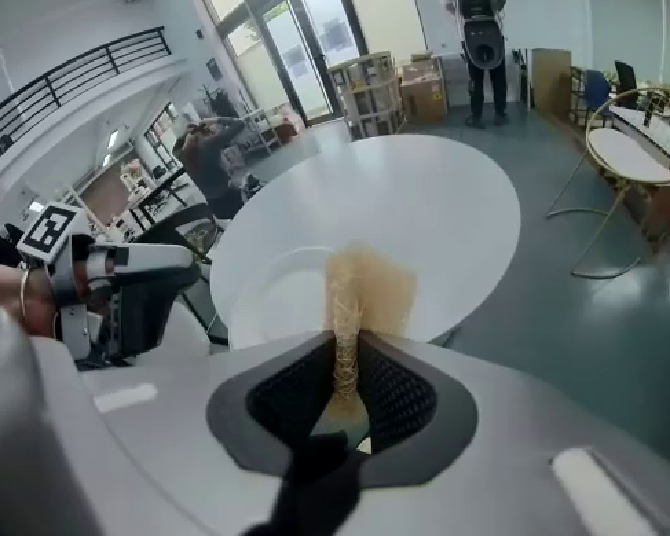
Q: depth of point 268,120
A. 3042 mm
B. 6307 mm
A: A
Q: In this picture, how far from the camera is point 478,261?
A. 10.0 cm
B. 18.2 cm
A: B
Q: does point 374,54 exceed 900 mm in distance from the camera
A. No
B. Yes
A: B
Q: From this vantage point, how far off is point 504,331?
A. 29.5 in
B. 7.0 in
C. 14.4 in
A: A
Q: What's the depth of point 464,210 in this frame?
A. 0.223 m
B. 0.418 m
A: A
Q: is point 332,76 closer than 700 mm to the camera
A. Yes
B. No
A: B
